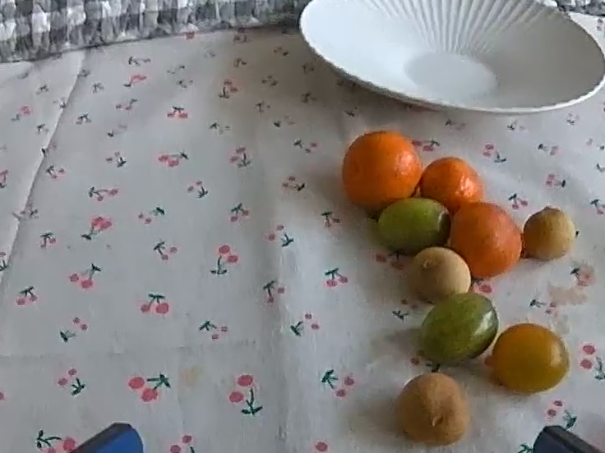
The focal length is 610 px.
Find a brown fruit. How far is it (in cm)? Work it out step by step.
Location: (431, 403)
Edges: (396, 409), (468, 409)
Span in the image = 468 − 396 = 72 px
Physical span ≈ 2.7 cm
Depth = focal length × physical span ÷ span in the image = 610 × 2.7 ÷ 72 = 22.9 cm
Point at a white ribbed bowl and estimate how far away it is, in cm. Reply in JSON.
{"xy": [427, 40], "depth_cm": 44.5}
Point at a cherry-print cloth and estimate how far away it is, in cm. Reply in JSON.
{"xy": [48, 251], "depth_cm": 29.9}
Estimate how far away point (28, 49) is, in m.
0.430
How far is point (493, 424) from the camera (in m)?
0.238
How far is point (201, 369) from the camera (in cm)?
25.5
